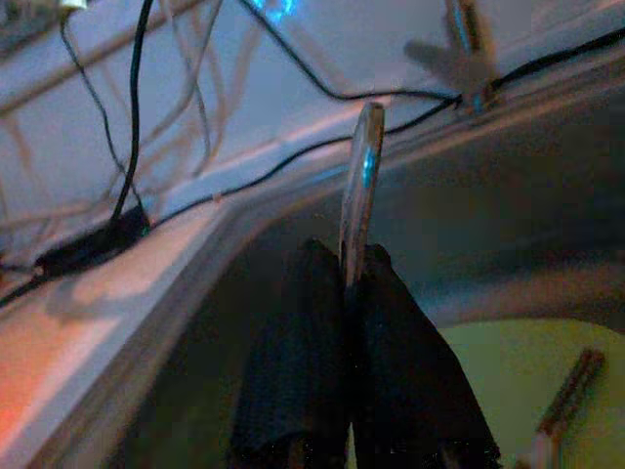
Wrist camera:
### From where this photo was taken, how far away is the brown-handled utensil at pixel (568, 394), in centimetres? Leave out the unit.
23.9

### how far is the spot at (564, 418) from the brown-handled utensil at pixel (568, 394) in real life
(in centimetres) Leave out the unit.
1.7

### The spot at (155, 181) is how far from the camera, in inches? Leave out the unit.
19.5

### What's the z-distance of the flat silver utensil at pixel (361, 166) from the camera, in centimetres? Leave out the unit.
7.4

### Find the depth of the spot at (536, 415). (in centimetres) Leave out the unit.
23.6

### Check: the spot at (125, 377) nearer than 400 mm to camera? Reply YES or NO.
YES.

